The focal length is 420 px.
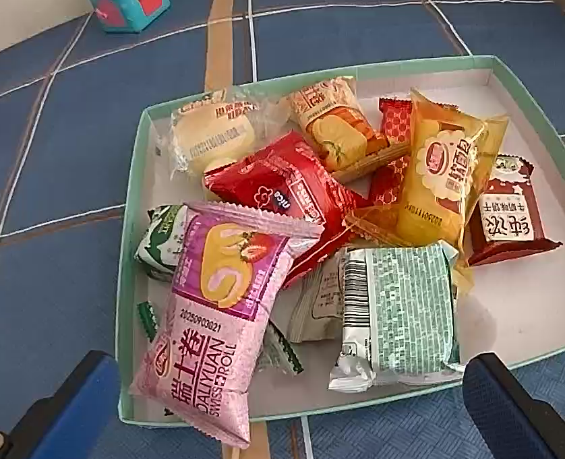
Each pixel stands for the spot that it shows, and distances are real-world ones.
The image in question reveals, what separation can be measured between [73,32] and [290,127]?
0.429 metres

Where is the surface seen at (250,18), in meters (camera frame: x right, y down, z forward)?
(-0.035, -0.225, 0.400)

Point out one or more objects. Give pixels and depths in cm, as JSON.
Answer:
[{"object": "red pack", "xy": [288, 189], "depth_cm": 21.6}, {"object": "yellow pack", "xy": [450, 162], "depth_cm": 19.8}, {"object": "brown pack", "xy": [507, 216], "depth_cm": 21.7}, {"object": "green-and-white pack", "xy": [399, 311], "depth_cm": 17.7}, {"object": "pink Swiss roll pack", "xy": [214, 317], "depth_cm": 16.4}]

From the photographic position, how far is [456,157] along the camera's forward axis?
0.199 m

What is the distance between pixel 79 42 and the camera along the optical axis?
0.455 m

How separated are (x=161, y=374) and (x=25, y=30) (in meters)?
0.619

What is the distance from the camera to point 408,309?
0.177 m

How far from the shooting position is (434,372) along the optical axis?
0.166 meters

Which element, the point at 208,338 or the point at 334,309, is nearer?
the point at 208,338

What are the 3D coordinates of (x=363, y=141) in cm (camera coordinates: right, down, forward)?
(4.9, -5.3, 24.2)

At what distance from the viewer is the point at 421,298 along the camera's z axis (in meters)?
0.179

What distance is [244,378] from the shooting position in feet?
0.545

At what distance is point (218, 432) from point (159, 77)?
0.329 m

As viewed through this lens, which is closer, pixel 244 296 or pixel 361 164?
pixel 244 296

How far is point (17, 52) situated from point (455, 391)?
674 mm

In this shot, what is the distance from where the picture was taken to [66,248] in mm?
282

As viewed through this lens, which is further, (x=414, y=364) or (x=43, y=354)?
(x=43, y=354)

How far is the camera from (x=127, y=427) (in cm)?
20.5
